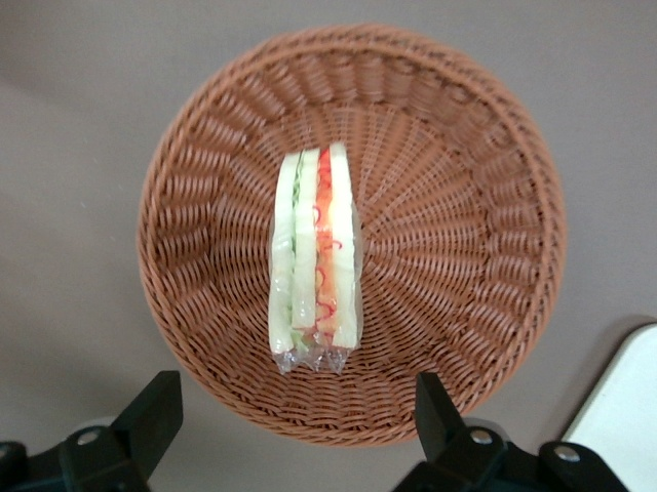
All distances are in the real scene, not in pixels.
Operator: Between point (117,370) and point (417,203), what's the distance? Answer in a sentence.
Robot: My estimate is 29.5 cm.
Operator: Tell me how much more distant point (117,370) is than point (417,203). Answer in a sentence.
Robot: Point (117,370) is 4.6 cm farther back.
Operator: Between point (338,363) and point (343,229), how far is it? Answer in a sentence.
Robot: My estimate is 7.5 cm.
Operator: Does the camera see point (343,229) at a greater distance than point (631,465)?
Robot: no
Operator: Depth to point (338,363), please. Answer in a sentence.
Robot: That's 22.1 cm.
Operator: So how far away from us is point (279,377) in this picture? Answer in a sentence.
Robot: The camera is 32.0 cm from point (279,377).
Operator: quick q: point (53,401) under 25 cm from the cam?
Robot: no
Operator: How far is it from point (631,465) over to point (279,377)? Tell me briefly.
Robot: Somewhere around 31.6 cm.
